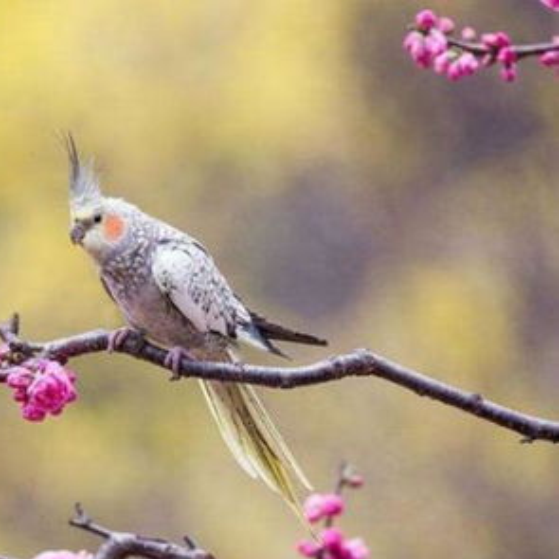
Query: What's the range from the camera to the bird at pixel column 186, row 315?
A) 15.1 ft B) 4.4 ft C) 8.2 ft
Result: B
